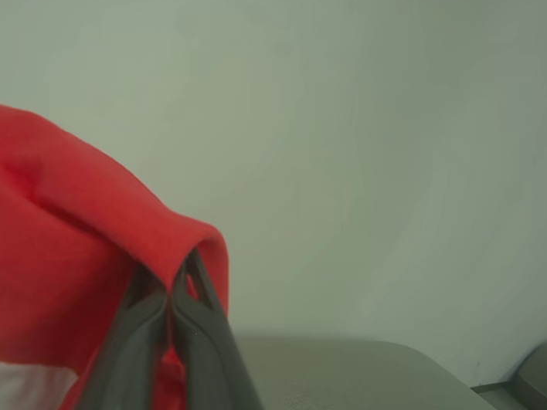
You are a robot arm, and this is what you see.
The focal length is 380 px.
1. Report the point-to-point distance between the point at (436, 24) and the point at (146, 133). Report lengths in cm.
35.7 cm
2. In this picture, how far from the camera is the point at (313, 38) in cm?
42.7 cm
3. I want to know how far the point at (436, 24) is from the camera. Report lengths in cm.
50.1 cm
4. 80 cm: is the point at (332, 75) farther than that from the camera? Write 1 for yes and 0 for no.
0
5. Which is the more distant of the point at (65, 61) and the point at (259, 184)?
the point at (259, 184)
